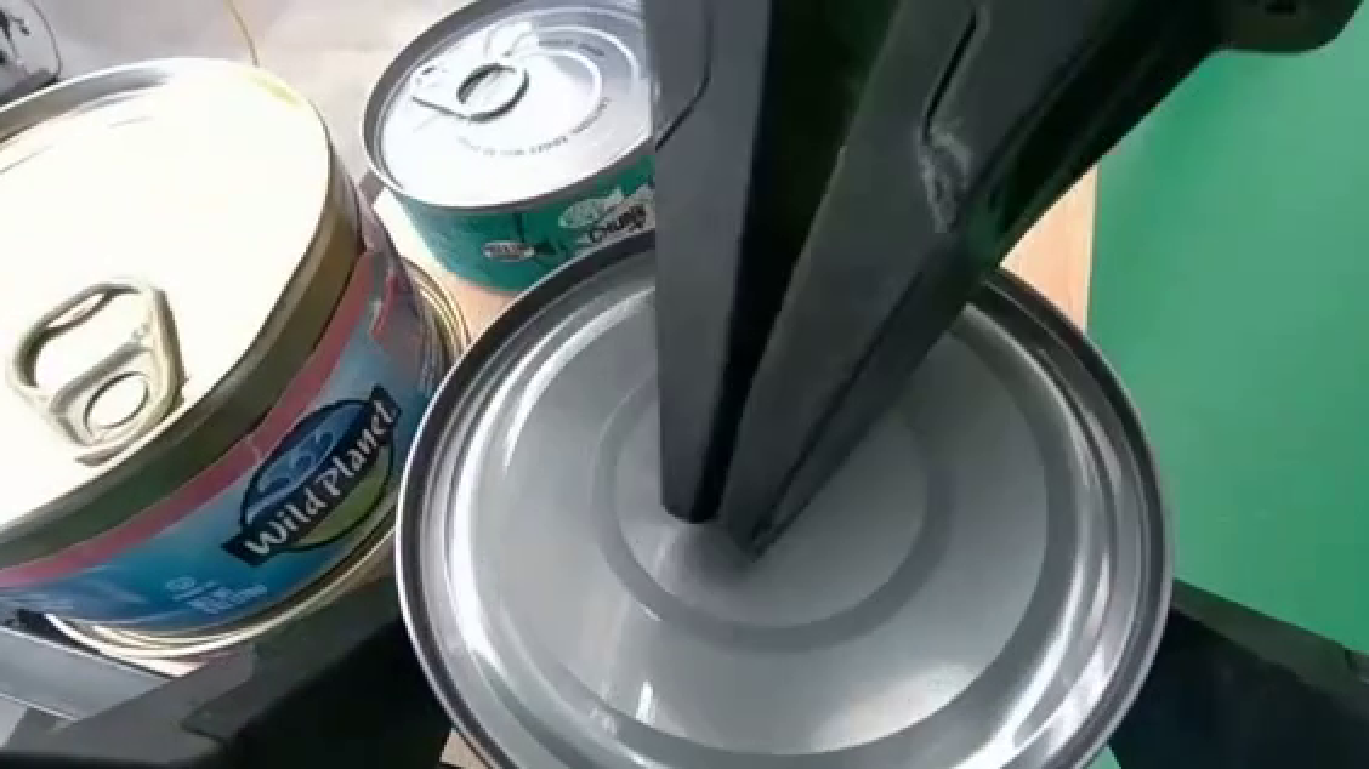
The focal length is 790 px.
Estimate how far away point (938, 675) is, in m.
0.075
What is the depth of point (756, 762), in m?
0.072
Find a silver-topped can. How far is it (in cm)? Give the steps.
Location: (765, 605)
Endpoints: (398, 544), (1168, 594)
Apparent size = √((1168 - 398)² + (594 - 544)²) = 772 px
Physical size ≈ 7.8 cm
Depth = focal length × physical size / apparent size = 790 × 7.8 / 772 = 8.0 cm
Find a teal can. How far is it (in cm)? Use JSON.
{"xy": [513, 146], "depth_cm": 18.6}
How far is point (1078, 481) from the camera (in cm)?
8.2
